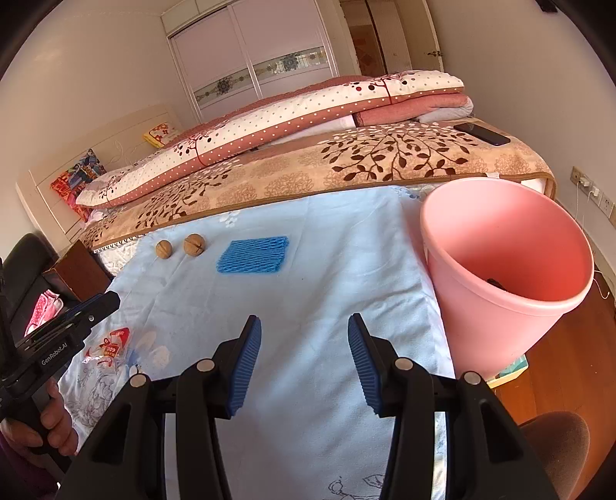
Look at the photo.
the pink plastic bucket seen at (504, 269) depth - 271 mm
crinkled red-printed plastic wrapper pixel - (110, 348)
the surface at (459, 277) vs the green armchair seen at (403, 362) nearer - Not in this picture
closer one (the surface at (250, 431), the surface at (441, 271)) - The surface at (250, 431)
